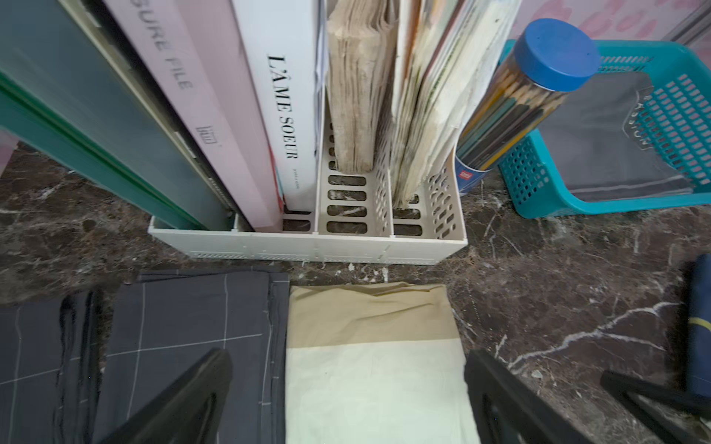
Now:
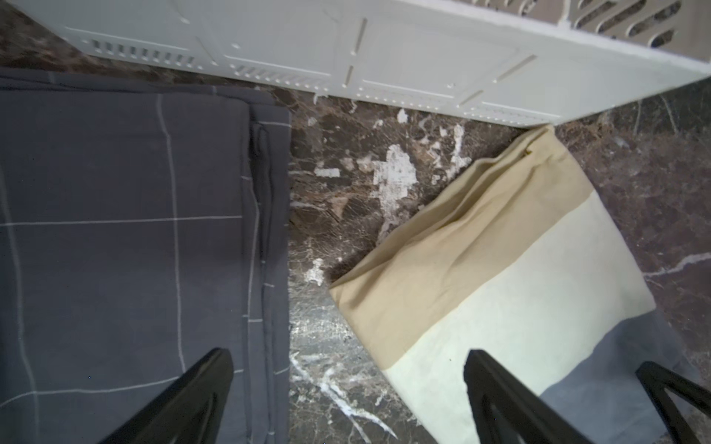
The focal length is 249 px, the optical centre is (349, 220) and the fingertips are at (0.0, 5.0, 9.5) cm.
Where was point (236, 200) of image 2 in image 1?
[259, 325]
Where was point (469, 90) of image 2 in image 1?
[377, 254]
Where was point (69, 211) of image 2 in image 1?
[169, 340]
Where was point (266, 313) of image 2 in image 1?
[273, 398]
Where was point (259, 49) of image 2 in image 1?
[274, 250]
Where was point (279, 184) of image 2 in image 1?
[282, 314]
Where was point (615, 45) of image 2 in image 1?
[417, 240]
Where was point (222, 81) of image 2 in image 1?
[255, 261]
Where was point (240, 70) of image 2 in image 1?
[264, 256]
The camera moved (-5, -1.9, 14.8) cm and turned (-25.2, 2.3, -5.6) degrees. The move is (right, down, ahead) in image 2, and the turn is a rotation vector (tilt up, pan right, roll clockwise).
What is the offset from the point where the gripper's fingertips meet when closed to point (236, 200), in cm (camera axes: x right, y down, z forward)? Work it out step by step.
Match in image 1: (259, 325)
Lens distortion: small
Corrected for the turn = (259, 325) rotated by (25.2, -2.3, 5.6) degrees = (250, 202)
Disparity in x = 250 − 236 = 14 px
Pixels from centre = 250 − 349 = -99 px
Depth = (focal length × move right − pixels from centre × move ahead) ÷ disparity = (249 × (-5) − (-99) × 14.8) ÷ 14 = (-1245 − (-1465.2)) ÷ 14 = 220.2 ÷ 14 = 15.7 cm
Right of the camera = (x − centre x) × depth ÷ focal length = (236 − 349) × 15.7 ÷ 249 = -7.1 cm
Down from the camera = (y − centre y) × depth ÷ focal length = (200 − 220) × 15.7 ÷ 249 = -1.3 cm
Offset = (right, down, depth) − fingertips = (-7.1, -1.3, 15.7) − (0.0, 5.0, 9.5) = (-7.1, -6.3, 6.2) cm
Would the fingertips close on that exact spot? no
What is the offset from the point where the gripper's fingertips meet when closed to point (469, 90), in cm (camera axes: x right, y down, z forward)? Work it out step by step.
Match in image 1: (377, 254)
Lens distortion: small
Corrected for the turn = (377, 254) rotated by (25.2, -2.3, 5.6) degrees = (370, 144)
Disparity in x = 370 − 469 = -99 px
Pixels from centre = 370 − 349 = 21 px
Depth = (focal length × move right − pixels from centre × move ahead) ÷ disparity = (249 × (-5) − 21 × 14.8) ÷ (-99) = (-1245 − 310.8) ÷ (-99) = -1555.8 ÷ (-99) = 15.7 cm
Right of the camera ≈ 7.6 cm
Down from the camera ≈ -7.7 cm
Offset = (right, down, depth) − fingertips = (7.6, -7.7, 15.7) − (0.0, 5.0, 9.5) = (7.6, -12.7, 6.2) cm
Would the fingertips close on that exact spot? no
